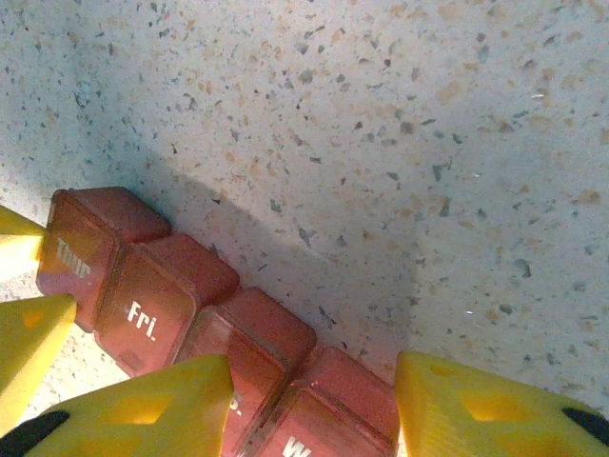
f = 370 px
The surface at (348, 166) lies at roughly 10 centimeters from the camera.
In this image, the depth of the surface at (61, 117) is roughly 13 centimeters.
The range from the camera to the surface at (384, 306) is 10 centimeters.
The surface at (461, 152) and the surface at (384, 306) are 4 centimeters apart.
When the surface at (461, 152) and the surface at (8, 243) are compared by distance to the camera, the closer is the surface at (461, 152).
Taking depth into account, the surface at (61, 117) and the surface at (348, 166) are 11 centimeters apart.
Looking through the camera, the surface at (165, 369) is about 8 centimeters away.
